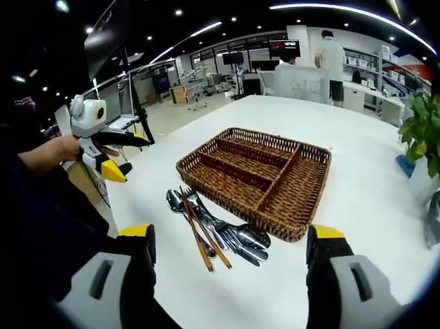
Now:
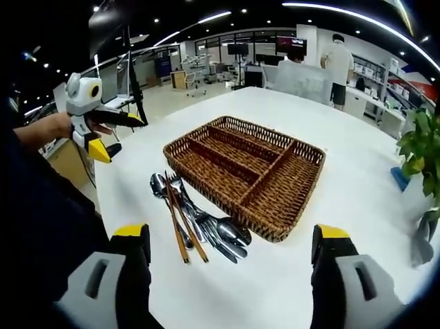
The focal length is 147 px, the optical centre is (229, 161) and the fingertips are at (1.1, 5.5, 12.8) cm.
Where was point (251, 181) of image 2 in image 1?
[264, 187]
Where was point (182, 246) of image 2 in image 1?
[205, 255]
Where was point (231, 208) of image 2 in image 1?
[249, 215]
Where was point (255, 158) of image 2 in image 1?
[265, 165]
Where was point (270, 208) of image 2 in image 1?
[285, 210]
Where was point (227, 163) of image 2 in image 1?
[239, 172]
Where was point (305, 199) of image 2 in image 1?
[317, 198]
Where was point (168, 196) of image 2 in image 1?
[186, 210]
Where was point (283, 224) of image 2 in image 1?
[299, 224]
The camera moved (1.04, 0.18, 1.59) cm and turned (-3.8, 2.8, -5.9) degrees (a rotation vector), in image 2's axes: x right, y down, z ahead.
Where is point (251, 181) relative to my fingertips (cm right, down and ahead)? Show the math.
In image 1: (264, 187)
Lens distortion: small
Without the rotation = (264, 187) rotated by (3.8, -2.8, 5.9) degrees = (254, 180)
Parallax in x = 254 - 251 = 3 px, too small to triangulate
Depth by eye: about 30.9 cm
Right of the camera = (x - centre x) * depth / focal length = (251 - 229) * 30.9 / 147 = 4.6 cm
Down from the camera = (y - centre y) * depth / focal length = (181 - 161) * 30.9 / 147 = 4.2 cm
Offset = (right, down, depth) - fingertips = (4.6, 4.2, 30.9) - (1.1, 5.5, 12.8) = (3.5, -1.3, 18.1) cm
Between the fingers? no
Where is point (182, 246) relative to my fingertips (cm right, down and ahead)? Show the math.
In image 1: (205, 255)
Lens distortion: too large to triangulate
Depth by eye: about 21.5 cm
Right of the camera: about -8.1 cm
Down from the camera: about 14.7 cm
Offset = (right, down, depth) - fingertips = (-8.1, 14.7, 21.5) - (1.1, 5.5, 12.8) = (-9.2, 9.2, 8.7) cm
Between the fingers? no
